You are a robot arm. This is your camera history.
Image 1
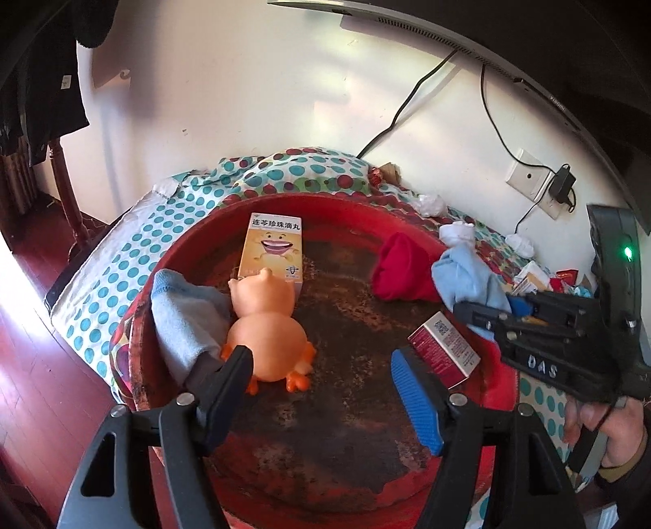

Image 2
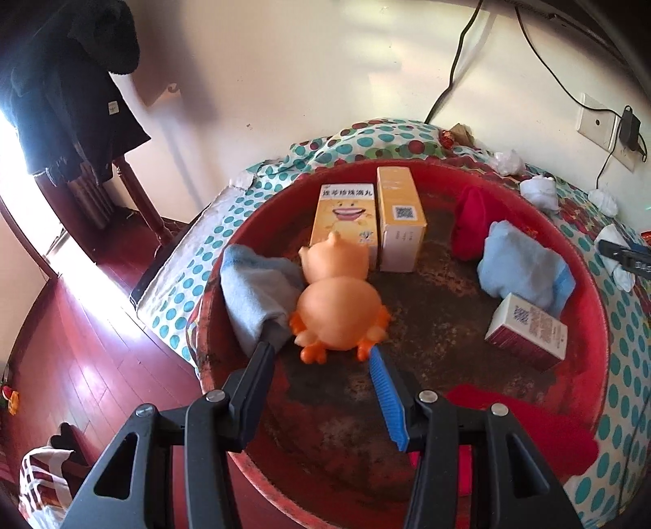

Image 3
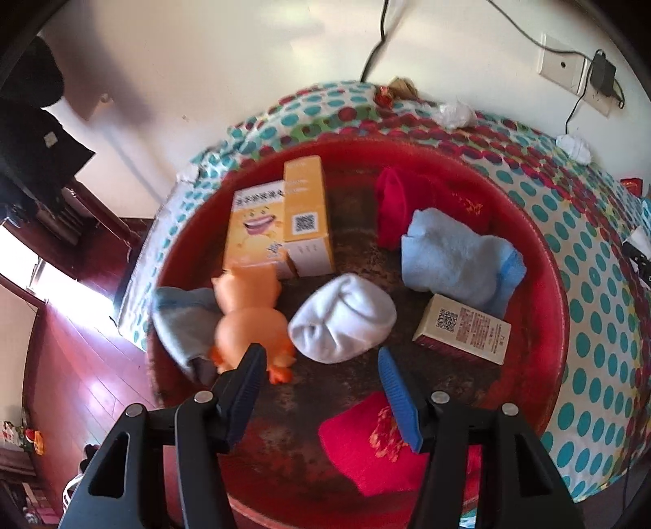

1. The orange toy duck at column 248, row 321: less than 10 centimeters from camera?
no
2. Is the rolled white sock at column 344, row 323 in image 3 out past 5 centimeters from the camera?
yes
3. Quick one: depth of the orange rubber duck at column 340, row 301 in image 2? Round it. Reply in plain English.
The camera is 14 centimeters from the orange rubber duck at column 340, row 301 in image 2.
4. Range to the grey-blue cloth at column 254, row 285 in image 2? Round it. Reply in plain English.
Looks like 14 centimeters.
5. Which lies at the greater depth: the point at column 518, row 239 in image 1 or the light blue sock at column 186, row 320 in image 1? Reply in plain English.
It would be the point at column 518, row 239 in image 1.
